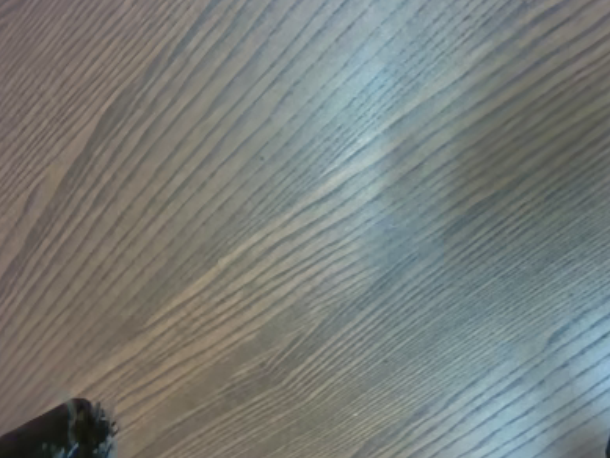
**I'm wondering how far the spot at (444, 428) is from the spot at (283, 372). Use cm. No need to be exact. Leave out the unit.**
12

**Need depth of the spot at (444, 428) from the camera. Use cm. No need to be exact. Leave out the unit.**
33

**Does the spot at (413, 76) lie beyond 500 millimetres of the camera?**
no

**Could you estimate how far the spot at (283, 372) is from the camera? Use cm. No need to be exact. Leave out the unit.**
36

